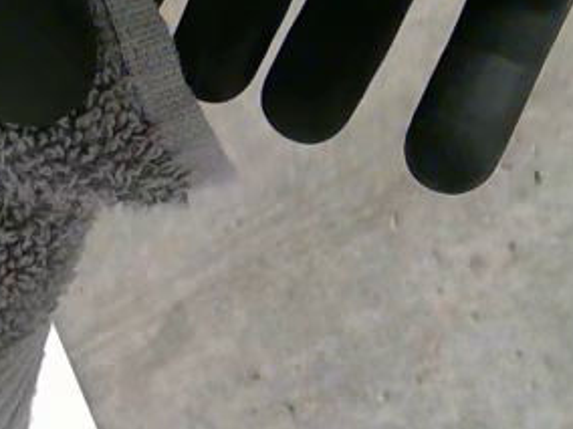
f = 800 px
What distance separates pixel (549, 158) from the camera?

approx. 62.3 cm

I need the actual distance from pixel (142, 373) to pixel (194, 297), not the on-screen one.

approx. 8.3 cm

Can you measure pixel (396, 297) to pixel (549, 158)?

approx. 15.8 cm

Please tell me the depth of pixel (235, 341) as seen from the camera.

approx. 68.1 cm

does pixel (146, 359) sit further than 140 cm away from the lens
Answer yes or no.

no

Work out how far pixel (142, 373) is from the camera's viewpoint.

approx. 70.3 cm

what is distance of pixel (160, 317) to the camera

approx. 70.5 cm

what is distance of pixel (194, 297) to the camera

approx. 69.8 cm

